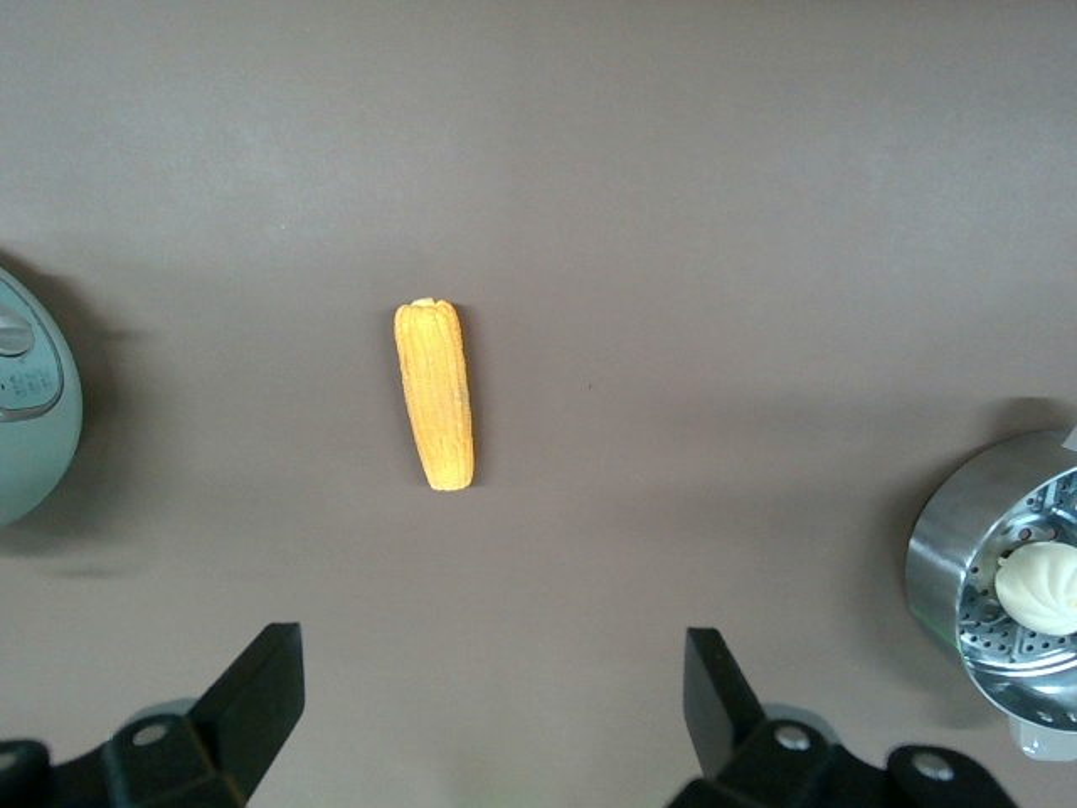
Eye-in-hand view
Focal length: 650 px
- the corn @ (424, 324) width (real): 4.7 cm
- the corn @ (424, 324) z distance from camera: 48.9 cm
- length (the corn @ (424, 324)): 15.0 cm
